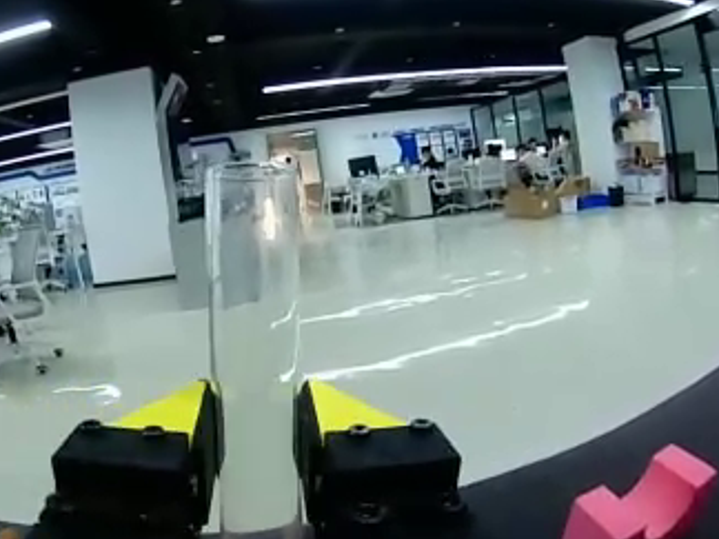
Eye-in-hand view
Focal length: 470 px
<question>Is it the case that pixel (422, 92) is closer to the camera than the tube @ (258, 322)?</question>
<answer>nope</answer>
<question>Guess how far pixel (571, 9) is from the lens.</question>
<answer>about 4.56 m</answer>
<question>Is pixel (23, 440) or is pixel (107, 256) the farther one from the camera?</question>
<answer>pixel (107, 256)</answer>
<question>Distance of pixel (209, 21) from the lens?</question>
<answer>about 3.80 m</answer>
